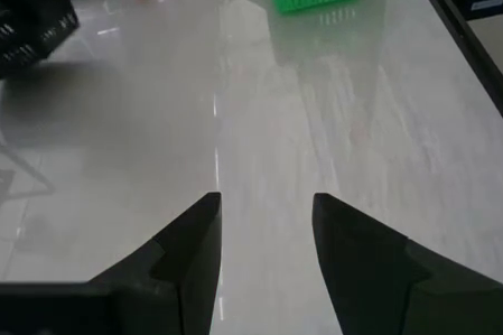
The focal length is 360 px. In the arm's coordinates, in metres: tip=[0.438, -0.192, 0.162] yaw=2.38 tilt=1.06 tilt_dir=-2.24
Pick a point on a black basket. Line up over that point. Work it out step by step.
Black basket: at (9, 44)
Spot straight below the gripper: (291, 329)
Offset right in the picture ~ -0.248 m
Offset up in the picture ~ 0.250 m
Picture right, in the arm's axes = (cos(yaw), sin(yaw)) = (cos(2.38), sin(2.38)) = (-0.724, 0.690)
Picture up, in the arm's axes = (-sin(yaw), cos(yaw)) = (-0.690, -0.724)
Move = offset right * picture right + offset up * picture up = -0.248 * (-0.724, 0.690) + 0.250 * (-0.690, -0.724) = (0.007, -0.352) m
Goal = tip + move = (0.438, -0.192) + (0.007, -0.352) = (0.445, -0.544) m
Distance to move = sqrt(0.007**2 + (-0.352)**2) = 0.352 m
Lined up already (within 0.02 m)? 0.352 >= 0.02, so no
